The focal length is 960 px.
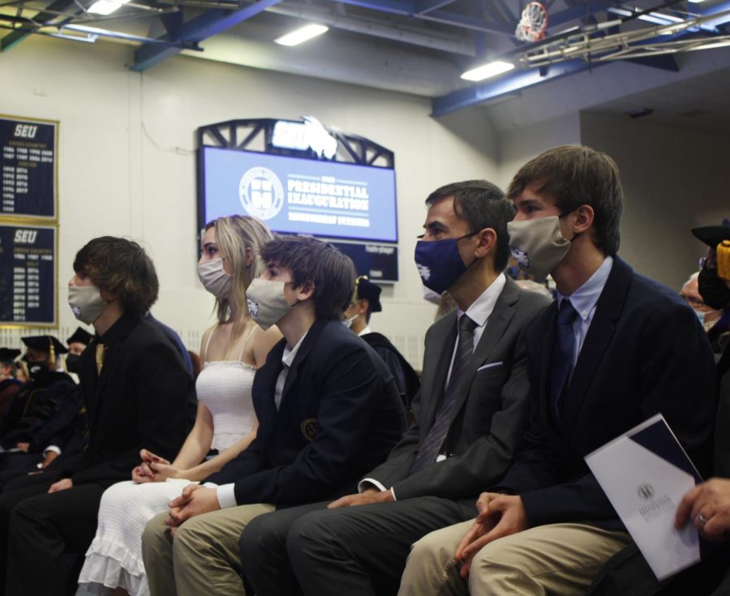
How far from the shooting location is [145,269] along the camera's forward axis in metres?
4.14

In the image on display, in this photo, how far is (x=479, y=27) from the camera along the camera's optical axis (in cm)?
1019

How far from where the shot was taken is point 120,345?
392 cm

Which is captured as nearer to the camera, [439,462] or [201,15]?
[439,462]

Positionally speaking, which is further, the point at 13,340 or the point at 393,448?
the point at 13,340

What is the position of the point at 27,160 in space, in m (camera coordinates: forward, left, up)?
(9.28, 3.25, 1.33)

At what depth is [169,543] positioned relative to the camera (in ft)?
10.5

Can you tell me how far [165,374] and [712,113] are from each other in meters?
10.2

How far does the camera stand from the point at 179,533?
2.96 meters

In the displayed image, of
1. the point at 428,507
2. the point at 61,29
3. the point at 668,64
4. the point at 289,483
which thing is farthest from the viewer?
the point at 668,64

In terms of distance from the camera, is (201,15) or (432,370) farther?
(201,15)

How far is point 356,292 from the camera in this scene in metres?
5.12

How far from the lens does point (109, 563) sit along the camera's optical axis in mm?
3354

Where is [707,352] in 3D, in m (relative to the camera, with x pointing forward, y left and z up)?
(2.12, -0.75, -0.12)

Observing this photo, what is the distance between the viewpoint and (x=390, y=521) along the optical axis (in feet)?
8.09

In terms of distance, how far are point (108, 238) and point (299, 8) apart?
20.0 ft

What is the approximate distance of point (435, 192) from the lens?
9.72 feet

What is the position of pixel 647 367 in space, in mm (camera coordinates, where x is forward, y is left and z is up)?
(2133, -625, -154)

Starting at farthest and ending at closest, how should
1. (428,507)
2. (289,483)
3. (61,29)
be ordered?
(61,29) > (289,483) > (428,507)

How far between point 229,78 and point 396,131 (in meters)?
2.30

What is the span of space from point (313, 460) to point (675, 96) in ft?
32.0

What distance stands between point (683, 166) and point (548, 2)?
4648 millimetres

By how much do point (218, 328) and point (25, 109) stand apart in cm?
625
